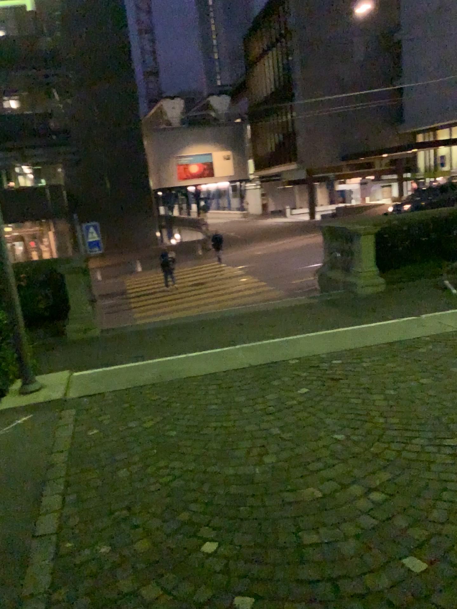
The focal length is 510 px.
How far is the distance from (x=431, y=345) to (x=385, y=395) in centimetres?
123

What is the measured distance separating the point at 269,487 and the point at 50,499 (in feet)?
4.02

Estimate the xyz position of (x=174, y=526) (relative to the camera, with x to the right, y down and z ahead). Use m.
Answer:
(-0.26, 1.12, 2.50)

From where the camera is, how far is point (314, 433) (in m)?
3.32

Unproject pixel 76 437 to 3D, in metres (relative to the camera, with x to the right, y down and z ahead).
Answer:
(-1.07, 0.99, 3.59)

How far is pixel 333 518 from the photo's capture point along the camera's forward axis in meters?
2.43

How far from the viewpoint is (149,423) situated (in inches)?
146

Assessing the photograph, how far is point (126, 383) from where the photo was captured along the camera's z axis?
462 cm

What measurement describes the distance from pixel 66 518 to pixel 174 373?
2.17 m

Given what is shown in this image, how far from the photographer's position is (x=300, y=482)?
2.77 meters

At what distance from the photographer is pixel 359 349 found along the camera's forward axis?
4895 mm

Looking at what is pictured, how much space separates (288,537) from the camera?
232 cm

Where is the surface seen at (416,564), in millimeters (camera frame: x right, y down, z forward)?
(781, 1099, 2096)

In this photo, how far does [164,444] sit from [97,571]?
1155mm

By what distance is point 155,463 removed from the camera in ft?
10.2

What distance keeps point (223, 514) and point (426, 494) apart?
3.34 feet

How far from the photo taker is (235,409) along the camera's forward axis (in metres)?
3.83
